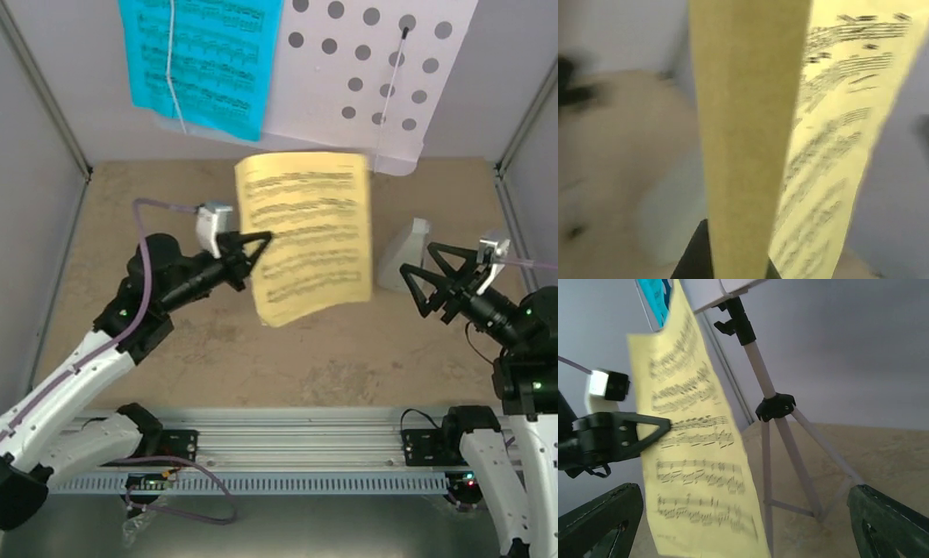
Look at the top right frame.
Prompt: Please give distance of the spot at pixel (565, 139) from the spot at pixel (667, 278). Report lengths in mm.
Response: My estimate is 271 mm.

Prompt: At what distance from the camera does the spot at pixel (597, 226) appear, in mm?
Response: Its depth is about 489 mm.

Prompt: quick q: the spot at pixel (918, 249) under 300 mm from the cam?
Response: No

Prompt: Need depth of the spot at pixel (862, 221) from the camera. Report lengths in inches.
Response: Roughly 30.5 in.

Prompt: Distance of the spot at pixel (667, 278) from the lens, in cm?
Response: Around 48.7 cm.

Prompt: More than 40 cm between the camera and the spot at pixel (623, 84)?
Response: Yes

